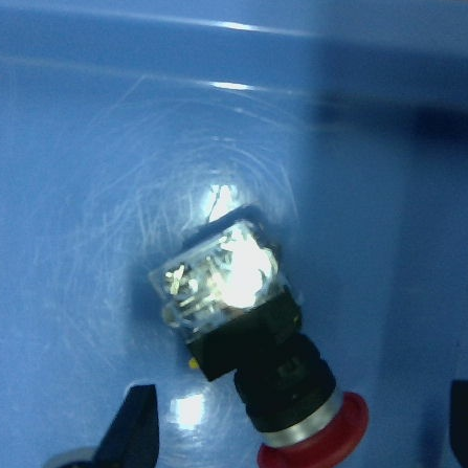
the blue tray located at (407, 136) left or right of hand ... right
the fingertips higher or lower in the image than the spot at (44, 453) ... higher
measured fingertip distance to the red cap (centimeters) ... 2.1
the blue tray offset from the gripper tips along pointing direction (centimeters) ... 0.6
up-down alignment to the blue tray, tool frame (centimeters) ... up: 8.4
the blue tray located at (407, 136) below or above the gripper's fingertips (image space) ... above
